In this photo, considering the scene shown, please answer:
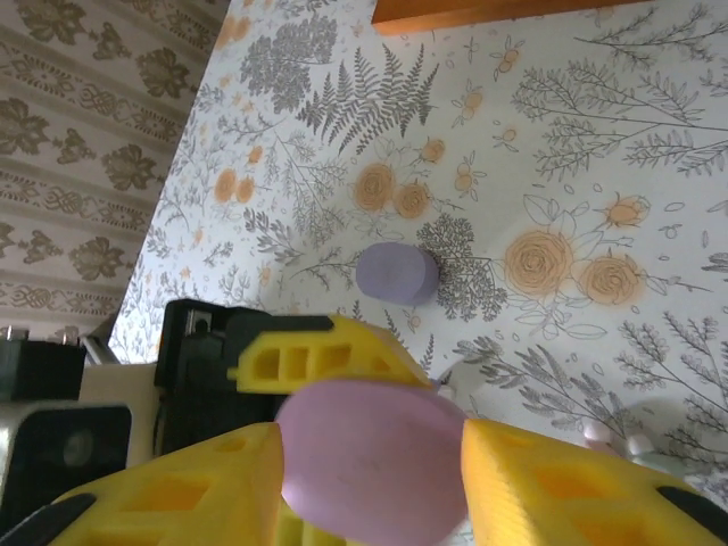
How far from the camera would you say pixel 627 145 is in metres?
0.25

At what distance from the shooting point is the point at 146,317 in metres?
0.56

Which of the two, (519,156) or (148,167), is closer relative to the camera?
(519,156)

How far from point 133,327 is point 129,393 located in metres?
0.48

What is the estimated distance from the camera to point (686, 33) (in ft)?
0.79

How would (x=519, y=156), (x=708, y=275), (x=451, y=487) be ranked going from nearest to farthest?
1. (x=451, y=487)
2. (x=708, y=275)
3. (x=519, y=156)

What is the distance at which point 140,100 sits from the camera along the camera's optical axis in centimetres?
61.1

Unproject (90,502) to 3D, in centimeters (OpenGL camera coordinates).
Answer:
(-3.9, -3.2, -6.1)

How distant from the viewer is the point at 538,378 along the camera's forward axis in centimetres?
25.6

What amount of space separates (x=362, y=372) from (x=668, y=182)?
0.663 feet

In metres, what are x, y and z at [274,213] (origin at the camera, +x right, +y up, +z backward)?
(-0.090, 0.058, -0.434)

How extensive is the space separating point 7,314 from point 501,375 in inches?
25.54

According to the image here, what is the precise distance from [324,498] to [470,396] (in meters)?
0.18

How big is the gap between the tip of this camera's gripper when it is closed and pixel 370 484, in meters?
0.03

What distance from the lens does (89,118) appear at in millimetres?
577

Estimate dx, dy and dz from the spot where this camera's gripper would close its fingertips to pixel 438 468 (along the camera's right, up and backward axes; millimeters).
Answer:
(17, -14, -19)

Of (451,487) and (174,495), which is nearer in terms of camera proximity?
(174,495)

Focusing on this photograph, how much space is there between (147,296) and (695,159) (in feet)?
1.88

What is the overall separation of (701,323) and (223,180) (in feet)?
1.49

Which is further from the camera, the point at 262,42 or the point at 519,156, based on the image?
the point at 262,42

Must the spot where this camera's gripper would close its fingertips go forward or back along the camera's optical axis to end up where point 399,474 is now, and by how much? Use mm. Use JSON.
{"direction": "forward", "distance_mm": 19}

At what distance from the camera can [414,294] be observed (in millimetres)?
290

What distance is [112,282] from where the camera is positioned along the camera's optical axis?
67.0 cm

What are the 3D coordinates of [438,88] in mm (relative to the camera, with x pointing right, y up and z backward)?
(54, 141, -338)

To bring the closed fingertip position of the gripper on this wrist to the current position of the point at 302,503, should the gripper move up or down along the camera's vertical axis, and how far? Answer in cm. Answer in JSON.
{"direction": "down", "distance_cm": 2.8}

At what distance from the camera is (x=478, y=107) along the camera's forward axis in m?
0.31

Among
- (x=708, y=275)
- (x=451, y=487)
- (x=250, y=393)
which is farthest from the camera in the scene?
(x=708, y=275)
